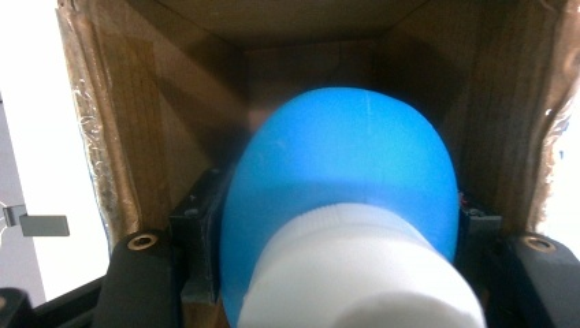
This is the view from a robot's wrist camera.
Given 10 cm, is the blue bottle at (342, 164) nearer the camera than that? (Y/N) Y
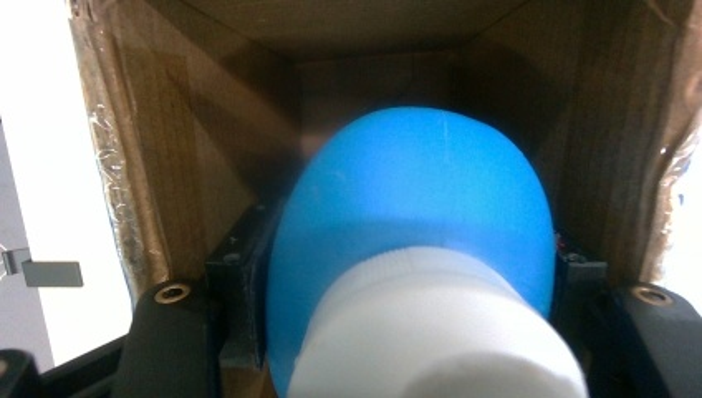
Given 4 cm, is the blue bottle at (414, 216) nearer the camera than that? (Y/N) N
